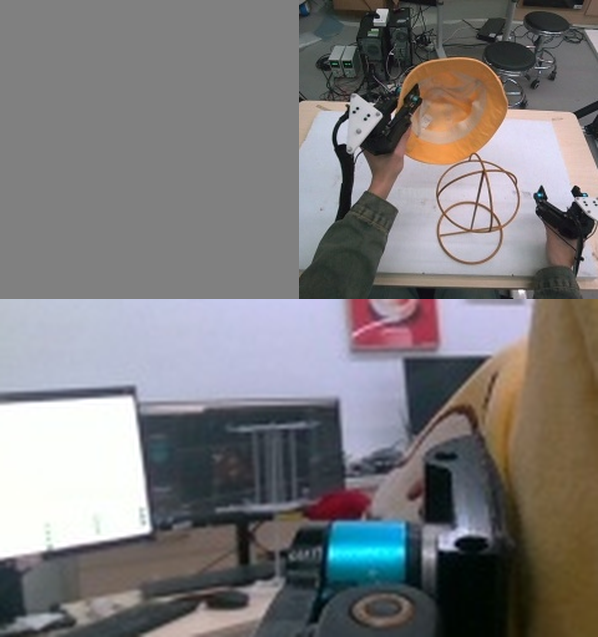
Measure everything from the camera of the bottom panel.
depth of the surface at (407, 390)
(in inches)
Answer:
137.5
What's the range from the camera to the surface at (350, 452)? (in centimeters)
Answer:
349.7
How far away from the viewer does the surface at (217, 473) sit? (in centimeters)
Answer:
193.3
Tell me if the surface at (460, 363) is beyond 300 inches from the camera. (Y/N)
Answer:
N
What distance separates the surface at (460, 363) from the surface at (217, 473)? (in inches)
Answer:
79.5
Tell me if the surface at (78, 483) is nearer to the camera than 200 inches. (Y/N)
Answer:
Y
